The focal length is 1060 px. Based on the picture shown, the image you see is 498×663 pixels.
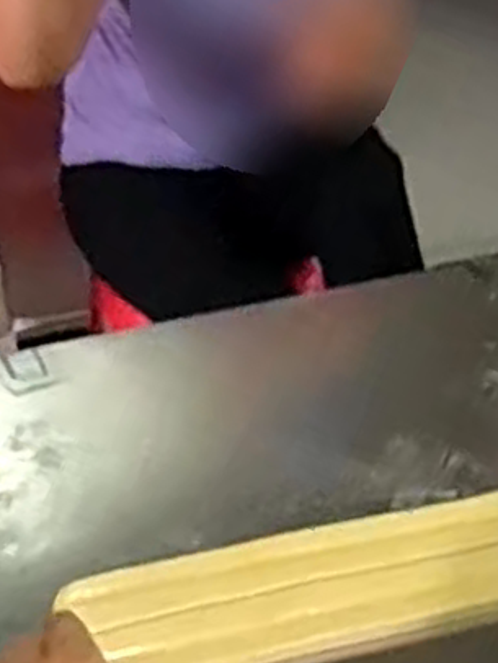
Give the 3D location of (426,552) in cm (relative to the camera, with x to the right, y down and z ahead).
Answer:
(11.0, 13.8, 64.3)

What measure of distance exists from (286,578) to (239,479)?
370 mm

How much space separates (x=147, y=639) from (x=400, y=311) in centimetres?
48.4

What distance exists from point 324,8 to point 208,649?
40.73 inches

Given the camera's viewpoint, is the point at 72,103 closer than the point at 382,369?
No

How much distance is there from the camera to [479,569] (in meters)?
0.63

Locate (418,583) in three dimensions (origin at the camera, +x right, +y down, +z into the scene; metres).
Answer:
(0.102, 0.152, 0.620)

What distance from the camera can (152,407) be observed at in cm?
99.3

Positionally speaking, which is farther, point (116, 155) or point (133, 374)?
point (116, 155)

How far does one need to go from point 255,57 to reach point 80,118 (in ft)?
0.90

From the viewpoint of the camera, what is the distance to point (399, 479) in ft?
2.37

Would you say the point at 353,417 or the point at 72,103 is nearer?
the point at 353,417

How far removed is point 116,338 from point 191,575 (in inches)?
16.03

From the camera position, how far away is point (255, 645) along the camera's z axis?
581mm

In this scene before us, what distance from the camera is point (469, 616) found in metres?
0.60

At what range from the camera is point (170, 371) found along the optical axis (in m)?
0.99

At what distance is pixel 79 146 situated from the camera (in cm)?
156.5

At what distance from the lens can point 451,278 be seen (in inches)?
37.98

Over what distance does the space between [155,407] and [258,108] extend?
590 mm

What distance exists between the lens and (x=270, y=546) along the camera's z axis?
0.65 meters

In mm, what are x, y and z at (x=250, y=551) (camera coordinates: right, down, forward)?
(1, 134, 640)
